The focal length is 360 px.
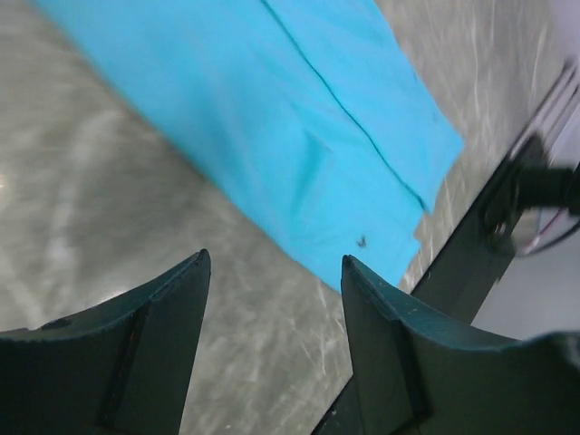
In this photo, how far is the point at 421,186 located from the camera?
0.387 metres

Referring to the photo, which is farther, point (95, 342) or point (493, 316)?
point (493, 316)

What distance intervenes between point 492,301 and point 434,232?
18.0cm

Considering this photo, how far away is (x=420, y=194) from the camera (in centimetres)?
38.6

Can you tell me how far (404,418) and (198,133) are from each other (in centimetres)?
22.2

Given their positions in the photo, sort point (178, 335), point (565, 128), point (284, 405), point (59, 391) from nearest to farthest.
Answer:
point (59, 391)
point (178, 335)
point (284, 405)
point (565, 128)

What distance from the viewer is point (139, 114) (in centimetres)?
22.7

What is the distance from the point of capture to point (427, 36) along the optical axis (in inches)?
15.19

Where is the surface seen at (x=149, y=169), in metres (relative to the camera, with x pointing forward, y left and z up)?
(0.233, 0.091, 0.033)

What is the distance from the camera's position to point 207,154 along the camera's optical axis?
25.4 centimetres

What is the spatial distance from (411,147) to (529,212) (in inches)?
10.74

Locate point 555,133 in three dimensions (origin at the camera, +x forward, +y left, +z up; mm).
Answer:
(586, -445, 144)

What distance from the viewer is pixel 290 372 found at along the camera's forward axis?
0.307m

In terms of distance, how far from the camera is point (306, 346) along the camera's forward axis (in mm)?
315

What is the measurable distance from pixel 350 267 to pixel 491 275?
1.457 ft

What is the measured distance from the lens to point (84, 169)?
0.212m

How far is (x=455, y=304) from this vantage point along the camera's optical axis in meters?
0.441

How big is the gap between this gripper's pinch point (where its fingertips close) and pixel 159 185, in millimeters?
126

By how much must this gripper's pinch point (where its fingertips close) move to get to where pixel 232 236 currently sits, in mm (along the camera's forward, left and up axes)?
(119, 37, 5)

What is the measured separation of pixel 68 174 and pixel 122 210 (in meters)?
0.037

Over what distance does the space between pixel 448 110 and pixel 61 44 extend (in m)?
0.384

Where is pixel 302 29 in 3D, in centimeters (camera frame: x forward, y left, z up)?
(29.2, -1.1, 15.8)

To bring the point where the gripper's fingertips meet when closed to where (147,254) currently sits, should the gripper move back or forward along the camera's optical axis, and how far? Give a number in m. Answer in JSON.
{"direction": "forward", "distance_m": 0.086}

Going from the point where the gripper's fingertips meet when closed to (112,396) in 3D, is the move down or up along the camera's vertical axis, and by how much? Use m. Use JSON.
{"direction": "down", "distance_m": 0.018}

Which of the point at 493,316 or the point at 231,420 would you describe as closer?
the point at 231,420

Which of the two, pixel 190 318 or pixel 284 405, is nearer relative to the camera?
pixel 190 318

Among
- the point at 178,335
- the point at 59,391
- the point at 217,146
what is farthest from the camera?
the point at 217,146
